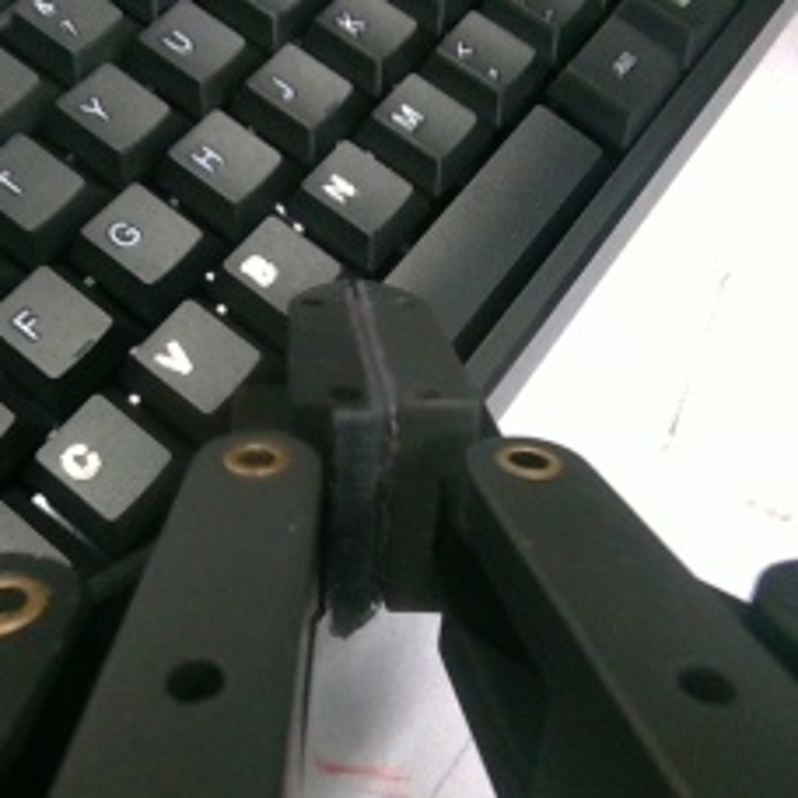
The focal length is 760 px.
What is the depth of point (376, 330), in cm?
9.4
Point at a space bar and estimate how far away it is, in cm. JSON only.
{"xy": [470, 264], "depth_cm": 11.7}
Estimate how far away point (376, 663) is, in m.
0.11
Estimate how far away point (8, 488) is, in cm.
10.2
